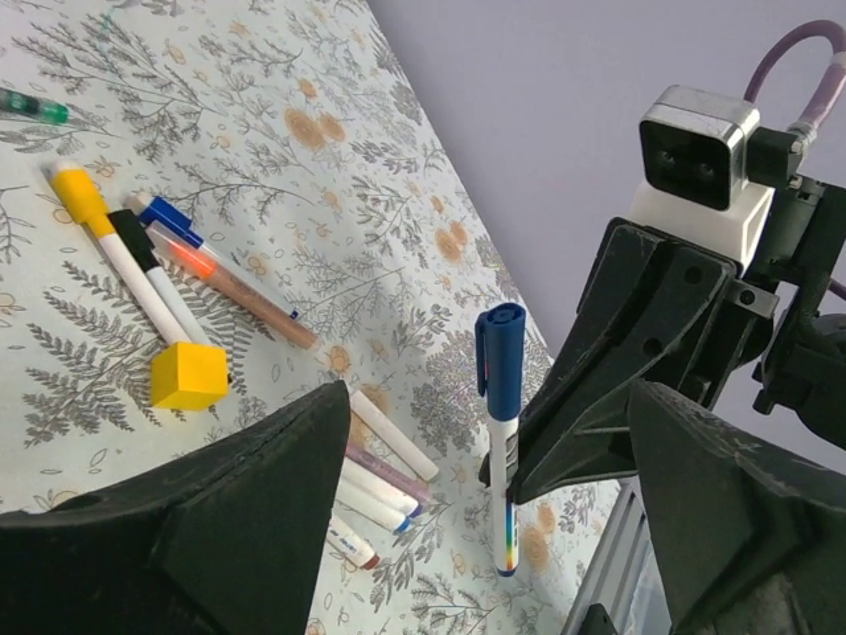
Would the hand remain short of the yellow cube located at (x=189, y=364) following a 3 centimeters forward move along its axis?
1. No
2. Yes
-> 2.
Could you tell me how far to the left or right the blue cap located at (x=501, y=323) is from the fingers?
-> Right: 0.3 centimeters.
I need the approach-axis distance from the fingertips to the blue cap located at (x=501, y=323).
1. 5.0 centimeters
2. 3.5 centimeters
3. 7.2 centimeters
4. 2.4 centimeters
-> 4.
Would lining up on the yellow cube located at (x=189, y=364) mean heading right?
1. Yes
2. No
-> 2.
